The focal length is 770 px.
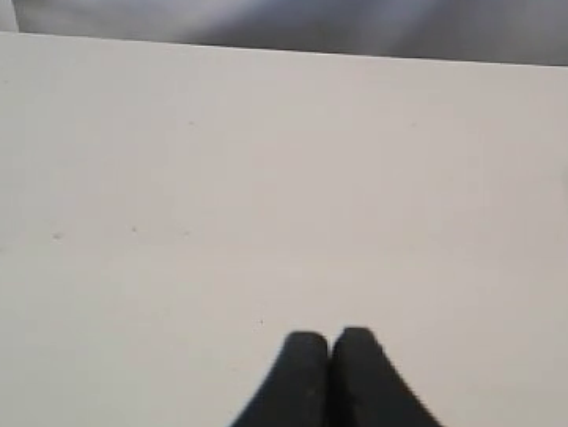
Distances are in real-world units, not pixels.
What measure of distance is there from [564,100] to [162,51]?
0.34 meters

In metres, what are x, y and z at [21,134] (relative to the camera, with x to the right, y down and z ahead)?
(-0.182, -0.055, 0.550)

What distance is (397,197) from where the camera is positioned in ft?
1.61

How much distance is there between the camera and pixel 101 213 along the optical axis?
1.546 feet

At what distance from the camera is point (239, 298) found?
409mm

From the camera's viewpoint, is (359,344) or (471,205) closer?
(359,344)

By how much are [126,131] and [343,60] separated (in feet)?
0.71

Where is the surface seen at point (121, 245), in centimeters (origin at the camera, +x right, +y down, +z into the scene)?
(-9.2, 1.8, 44.6)

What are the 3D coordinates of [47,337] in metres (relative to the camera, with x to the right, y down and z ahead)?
(-0.114, 0.060, 0.383)

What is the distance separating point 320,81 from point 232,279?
0.27 metres

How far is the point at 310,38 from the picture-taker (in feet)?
2.87

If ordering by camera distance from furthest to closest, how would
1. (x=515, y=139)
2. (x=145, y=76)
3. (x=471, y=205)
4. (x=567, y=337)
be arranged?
(x=145, y=76)
(x=515, y=139)
(x=471, y=205)
(x=567, y=337)

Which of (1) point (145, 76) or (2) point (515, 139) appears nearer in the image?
(2) point (515, 139)

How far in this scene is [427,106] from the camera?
0.60 metres

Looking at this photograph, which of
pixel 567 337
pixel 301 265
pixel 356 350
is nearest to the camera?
pixel 356 350

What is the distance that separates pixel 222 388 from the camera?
1.172ft

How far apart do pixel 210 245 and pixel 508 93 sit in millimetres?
310

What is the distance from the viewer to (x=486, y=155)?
54.0 centimetres

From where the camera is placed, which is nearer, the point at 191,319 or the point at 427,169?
the point at 191,319

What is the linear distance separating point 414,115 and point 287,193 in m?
0.15

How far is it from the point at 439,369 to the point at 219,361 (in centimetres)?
10.5

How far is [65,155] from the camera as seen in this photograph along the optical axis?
20.82 inches

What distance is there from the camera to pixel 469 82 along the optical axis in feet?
2.10
